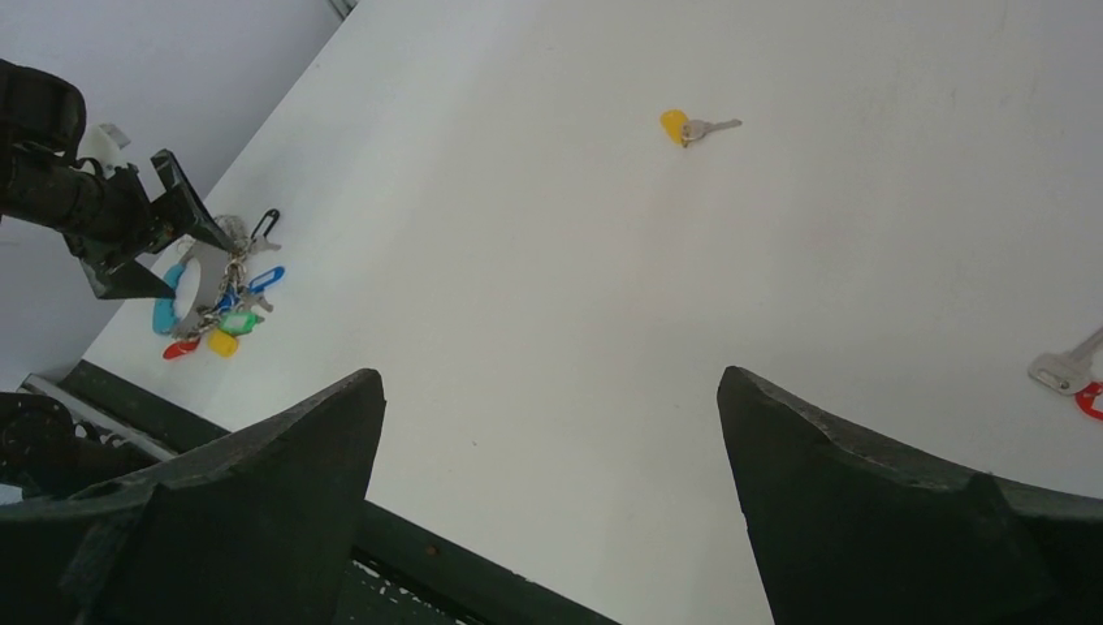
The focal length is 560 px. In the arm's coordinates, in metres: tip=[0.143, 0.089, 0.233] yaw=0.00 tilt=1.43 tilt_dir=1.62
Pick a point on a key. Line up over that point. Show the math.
Key: pixel (1059, 370)
Going straight down, the gripper lands at: (689, 522)
Offset right in the picture ≈ 0.214 m
Offset up in the picture ≈ 0.065 m
Picture right, in the arm's axes = (cos(yaw), sin(yaw)) = (cos(0.00), sin(0.00)) = (1.000, 0.000)
Picture up, in the arm's axes = (-sin(yaw), cos(yaw)) = (0.000, 1.000)
Move = offset right × picture right + offset up × picture up = 0.214 × (1.000, 0.000) + 0.065 × (0.000, 1.000) = (0.214, 0.065) m
Goal = tip + move = (0.143, 0.089) + (0.214, 0.065) = (0.357, 0.154) m
Distance to move = √(0.214² + 0.065²) = 0.224 m
Lined up before the move (within 0.02 m)? 0.224 ≥ 0.02, so no
